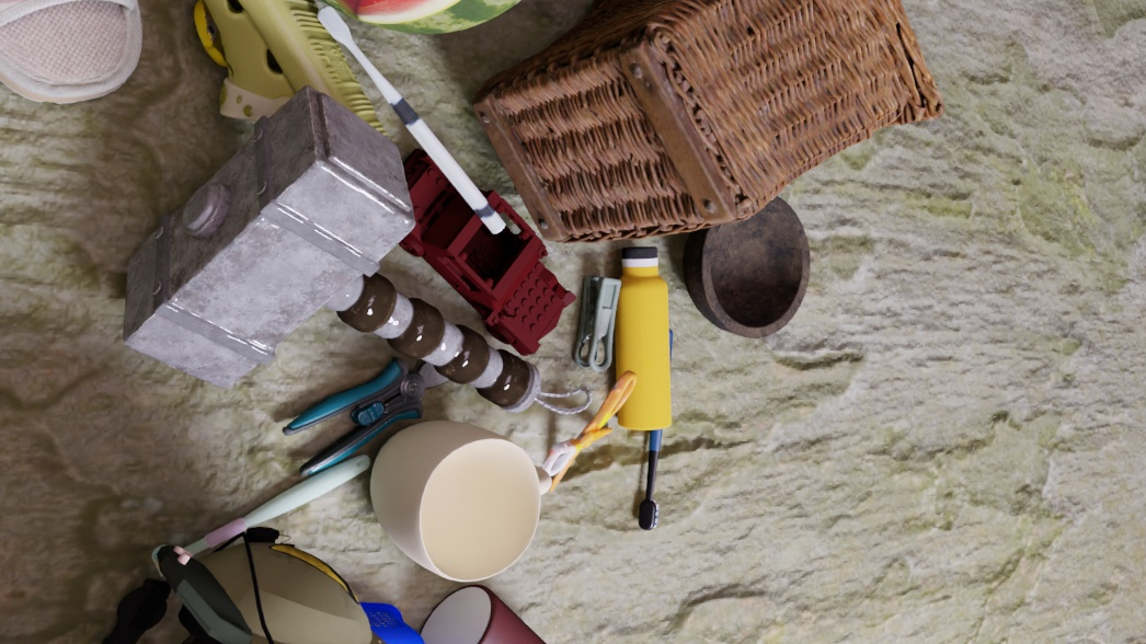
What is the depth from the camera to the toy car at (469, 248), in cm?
72.4
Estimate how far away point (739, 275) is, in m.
0.82
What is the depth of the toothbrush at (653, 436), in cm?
83.6
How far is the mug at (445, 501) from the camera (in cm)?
69.6
